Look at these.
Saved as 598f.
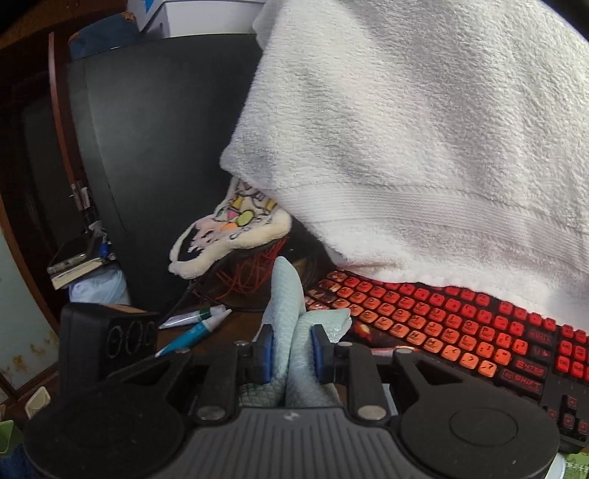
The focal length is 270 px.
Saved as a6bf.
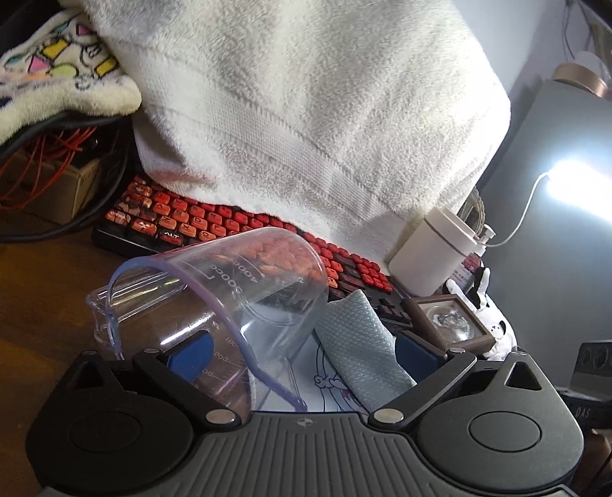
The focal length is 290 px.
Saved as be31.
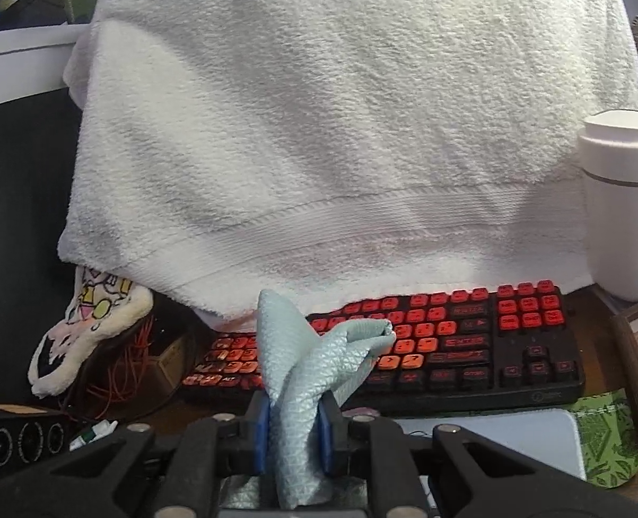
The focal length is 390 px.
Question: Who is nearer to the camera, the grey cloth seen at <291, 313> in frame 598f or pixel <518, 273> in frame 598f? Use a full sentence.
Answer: Looking at the grey cloth seen at <291, 313> in frame 598f and pixel <518, 273> in frame 598f, what sits nearer the lens is the grey cloth seen at <291, 313> in frame 598f.

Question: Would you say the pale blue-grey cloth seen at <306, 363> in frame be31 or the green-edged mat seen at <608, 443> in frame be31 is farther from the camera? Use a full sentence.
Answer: For the pale blue-grey cloth seen at <306, 363> in frame be31 versus the green-edged mat seen at <608, 443> in frame be31, the deeper object is the green-edged mat.

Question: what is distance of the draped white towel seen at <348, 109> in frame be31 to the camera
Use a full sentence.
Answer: The estimated depth of the draped white towel seen at <348, 109> in frame be31 from the camera is 338 mm.

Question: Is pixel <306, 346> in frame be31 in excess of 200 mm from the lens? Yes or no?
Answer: No

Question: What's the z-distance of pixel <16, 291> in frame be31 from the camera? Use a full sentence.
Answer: From the lens, pixel <16, 291> in frame be31 is about 318 mm away.

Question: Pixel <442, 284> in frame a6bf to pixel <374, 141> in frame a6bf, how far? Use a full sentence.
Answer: Measured in 3D, the distance from pixel <442, 284> in frame a6bf to pixel <374, 141> in frame a6bf is 279 mm.

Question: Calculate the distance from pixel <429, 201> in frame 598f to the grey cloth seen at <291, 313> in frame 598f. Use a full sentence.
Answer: As the crow flies, pixel <429, 201> in frame 598f to the grey cloth seen at <291, 313> in frame 598f is 188 mm.

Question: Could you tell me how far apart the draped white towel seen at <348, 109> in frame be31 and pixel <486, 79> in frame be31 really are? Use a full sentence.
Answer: Between the draped white towel seen at <348, 109> in frame be31 and pixel <486, 79> in frame be31, the distance is 126 mm.

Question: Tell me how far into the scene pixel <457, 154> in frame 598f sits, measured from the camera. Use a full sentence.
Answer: Pixel <457, 154> in frame 598f is at a depth of 209 mm.

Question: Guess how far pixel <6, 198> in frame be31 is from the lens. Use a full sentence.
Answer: The estimated depth of pixel <6, 198> in frame be31 from the camera is 315 mm.

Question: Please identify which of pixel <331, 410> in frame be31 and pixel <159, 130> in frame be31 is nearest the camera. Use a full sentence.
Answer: In the comparison between pixel <331, 410> in frame be31 and pixel <159, 130> in frame be31, the closer to the camera is pixel <331, 410> in frame be31.

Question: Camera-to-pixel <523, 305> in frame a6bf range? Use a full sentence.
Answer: The distance between the lens and pixel <523, 305> in frame a6bf is 437 mm.

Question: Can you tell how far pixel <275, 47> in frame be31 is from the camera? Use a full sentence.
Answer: From the lens, pixel <275, 47> in frame be31 is about 325 mm away.

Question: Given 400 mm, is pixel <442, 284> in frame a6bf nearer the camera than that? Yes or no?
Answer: No

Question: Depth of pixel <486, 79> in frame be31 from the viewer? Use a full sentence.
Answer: The z-distance from the camera to pixel <486, 79> in frame be31 is 296 mm.

